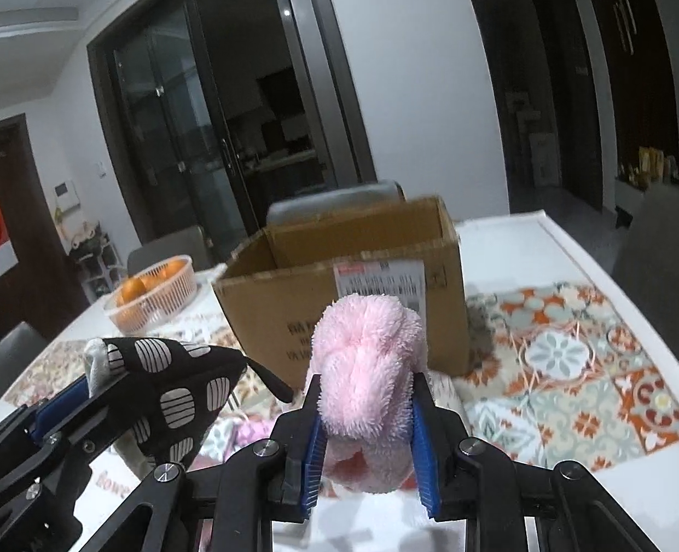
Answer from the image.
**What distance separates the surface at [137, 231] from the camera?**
Approximately 1.912 meters.

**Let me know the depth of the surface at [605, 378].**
About 0.243 meters.

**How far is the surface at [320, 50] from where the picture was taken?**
Around 1.371 meters.

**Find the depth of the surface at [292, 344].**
The depth is 0.329 meters.

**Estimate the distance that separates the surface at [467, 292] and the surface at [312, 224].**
Roughly 0.234 meters in a straight line.

